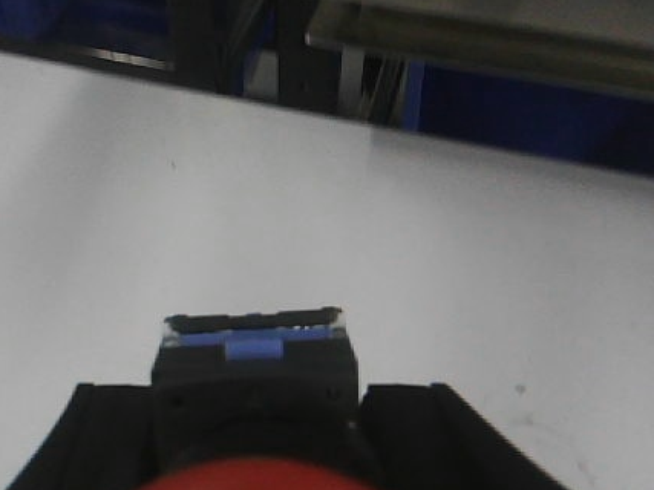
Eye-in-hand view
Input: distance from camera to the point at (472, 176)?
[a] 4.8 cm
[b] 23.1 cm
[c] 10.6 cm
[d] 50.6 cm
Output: [d]
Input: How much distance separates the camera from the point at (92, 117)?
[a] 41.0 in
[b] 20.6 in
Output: [b]
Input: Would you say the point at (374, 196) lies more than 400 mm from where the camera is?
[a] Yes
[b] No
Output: [a]
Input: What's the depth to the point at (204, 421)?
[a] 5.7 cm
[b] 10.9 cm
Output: [b]
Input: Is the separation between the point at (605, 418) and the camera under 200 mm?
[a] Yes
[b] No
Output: [b]
